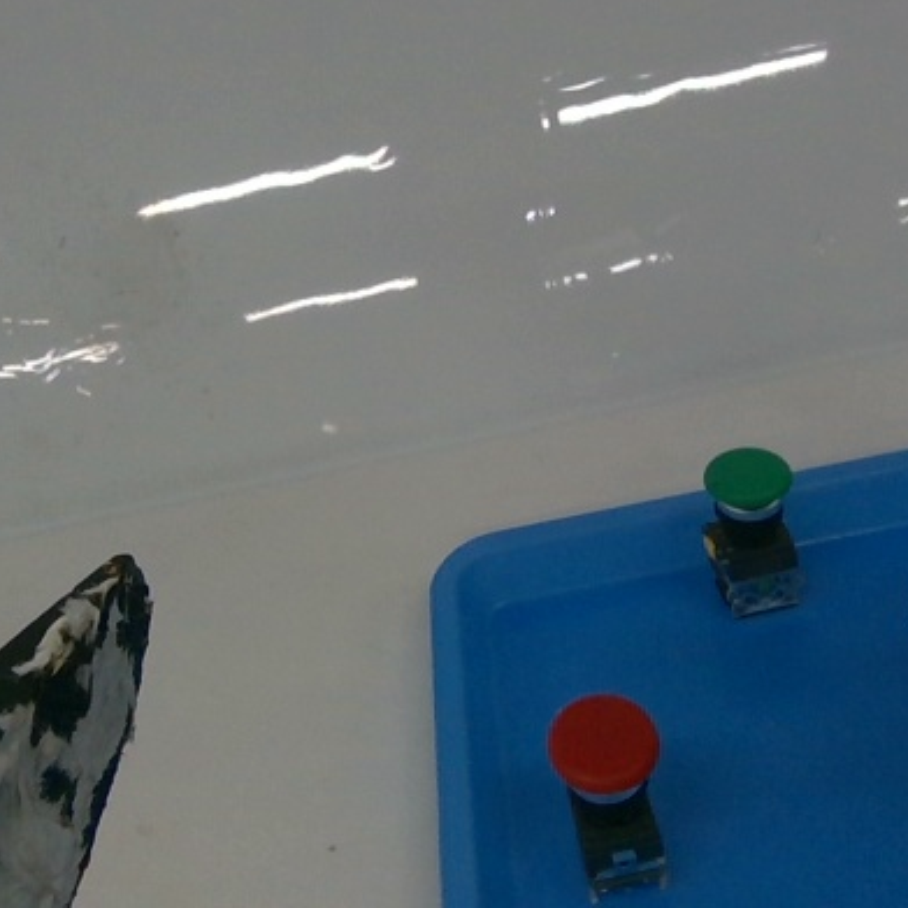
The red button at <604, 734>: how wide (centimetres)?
3.6 cm

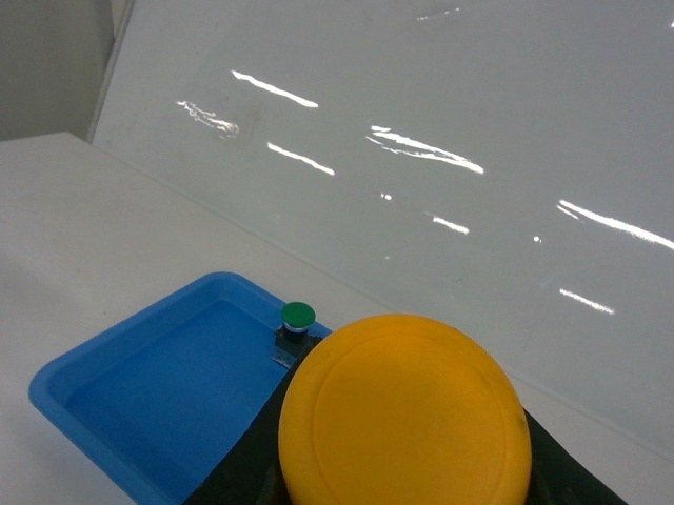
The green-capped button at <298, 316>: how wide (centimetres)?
3.6 cm

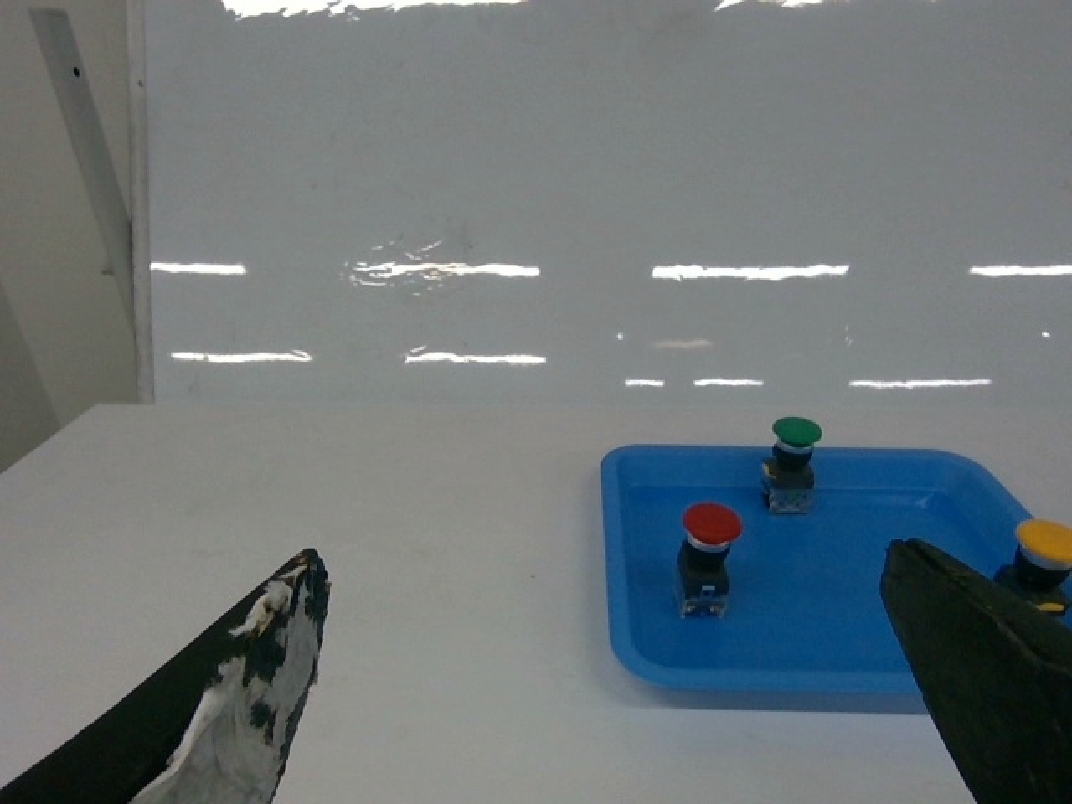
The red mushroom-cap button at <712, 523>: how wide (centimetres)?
3.6 cm

